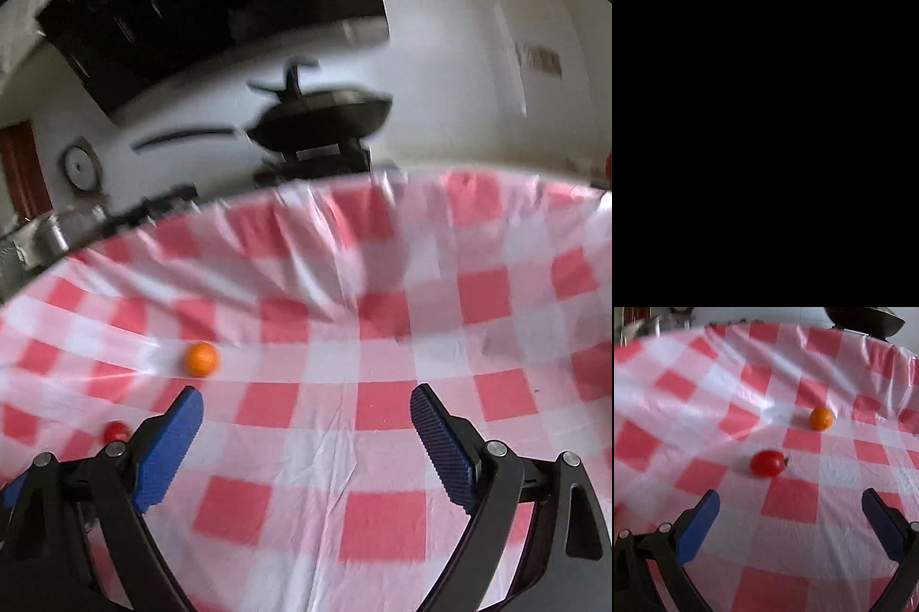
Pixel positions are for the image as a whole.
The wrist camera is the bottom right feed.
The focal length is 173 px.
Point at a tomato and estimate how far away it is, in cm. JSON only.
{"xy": [767, 463], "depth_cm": 18.9}
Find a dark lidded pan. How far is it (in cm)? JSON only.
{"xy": [865, 318], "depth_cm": 38.2}
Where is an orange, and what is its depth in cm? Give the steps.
Position in the image: (820, 418)
Edge pixels: (815, 430), (826, 407)
Span in pixels = √((826 - 815)² + (430 - 407)²) = 25 px
Actual span ≈ 4.4 cm
Depth = focal length × actual span / span in pixels = 173 × 4.4 / 25 = 30.4 cm
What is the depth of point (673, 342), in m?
0.190
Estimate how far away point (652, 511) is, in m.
0.136
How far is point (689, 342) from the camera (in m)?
0.216
